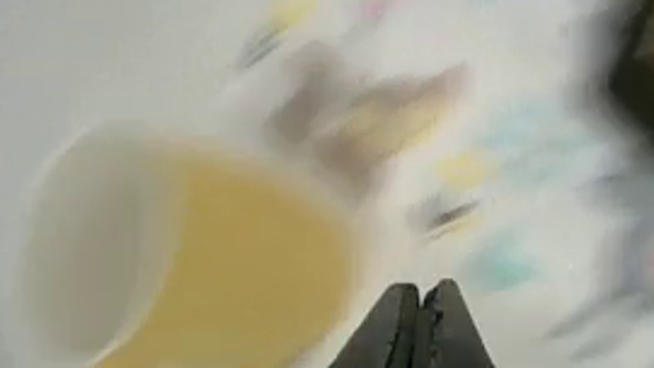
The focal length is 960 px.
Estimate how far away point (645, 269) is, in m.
0.30
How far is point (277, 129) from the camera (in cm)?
41.3
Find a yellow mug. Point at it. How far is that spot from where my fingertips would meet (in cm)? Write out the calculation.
Where the fingertips would meet: at (424, 305), depth ≈ 14.9 cm
Yellow mug: at (175, 257), depth ≈ 28.6 cm
Forward = object depth − fingertip depth = 28.6 − 14.9 = 13.7 cm
Right of the fingertips ≈ -7.9 cm
Down from the fingertips ≈ 0.4 cm
Total distance = √(forward² + right² + down²) = √(13.7² + (-7.9)² + 0.4²) = 15.8 cm
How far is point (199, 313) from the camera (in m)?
0.30
